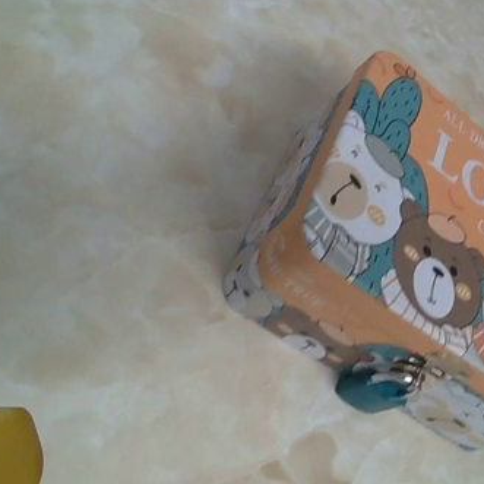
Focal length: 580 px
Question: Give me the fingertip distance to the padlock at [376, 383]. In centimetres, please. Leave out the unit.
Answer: 17

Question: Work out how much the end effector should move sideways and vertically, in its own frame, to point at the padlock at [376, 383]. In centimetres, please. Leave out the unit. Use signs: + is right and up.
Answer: 2, -10

